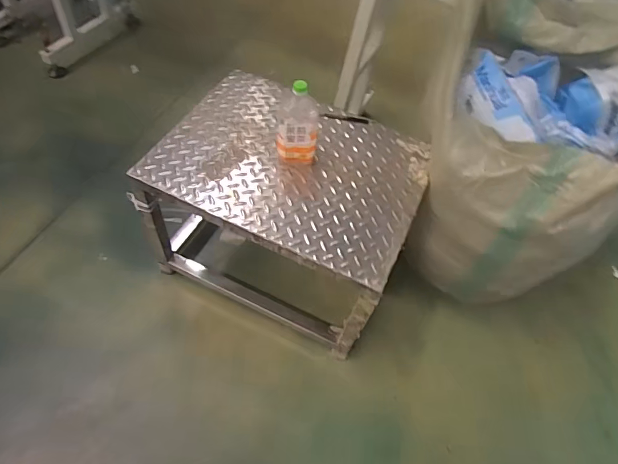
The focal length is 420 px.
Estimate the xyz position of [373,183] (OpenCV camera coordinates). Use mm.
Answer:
(164, -124, 1075)

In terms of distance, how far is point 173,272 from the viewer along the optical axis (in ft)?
4.61

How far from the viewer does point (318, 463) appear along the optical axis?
1.12 m

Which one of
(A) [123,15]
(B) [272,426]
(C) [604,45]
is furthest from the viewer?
(A) [123,15]

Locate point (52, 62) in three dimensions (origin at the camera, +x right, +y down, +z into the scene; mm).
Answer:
(-1139, -754, 1901)

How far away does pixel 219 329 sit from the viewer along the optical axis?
4.240 ft

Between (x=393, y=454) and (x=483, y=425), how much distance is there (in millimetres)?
293

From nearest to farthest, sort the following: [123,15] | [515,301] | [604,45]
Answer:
1. [604,45]
2. [515,301]
3. [123,15]

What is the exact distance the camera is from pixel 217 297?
4.453ft

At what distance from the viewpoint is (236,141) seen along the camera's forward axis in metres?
1.12

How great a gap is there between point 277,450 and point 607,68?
49.34 inches

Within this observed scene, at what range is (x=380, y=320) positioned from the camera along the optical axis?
1322 millimetres

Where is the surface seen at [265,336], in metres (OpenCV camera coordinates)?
(-0.130, 0.313, 1.280)

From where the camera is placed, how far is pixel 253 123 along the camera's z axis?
1166 millimetres

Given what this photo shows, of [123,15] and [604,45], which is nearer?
[604,45]

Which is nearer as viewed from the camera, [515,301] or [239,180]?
[239,180]

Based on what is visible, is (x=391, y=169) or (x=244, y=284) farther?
(x=244, y=284)

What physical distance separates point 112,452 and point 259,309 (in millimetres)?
549

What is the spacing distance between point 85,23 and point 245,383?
1817mm

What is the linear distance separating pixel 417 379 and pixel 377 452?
241 millimetres

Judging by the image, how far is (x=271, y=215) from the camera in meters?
0.98

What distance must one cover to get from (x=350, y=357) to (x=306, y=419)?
0.22 m

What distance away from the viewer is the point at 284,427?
1168 mm
